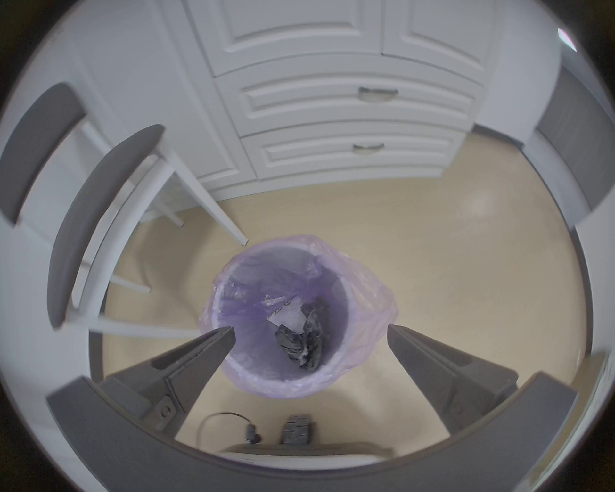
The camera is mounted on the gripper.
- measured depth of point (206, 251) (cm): 57.9
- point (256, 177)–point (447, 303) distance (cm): 78.7
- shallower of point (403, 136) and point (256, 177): point (403, 136)
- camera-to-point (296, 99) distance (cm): 33.6
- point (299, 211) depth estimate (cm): 60.5
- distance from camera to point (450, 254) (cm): 47.0
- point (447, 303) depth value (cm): 41.0
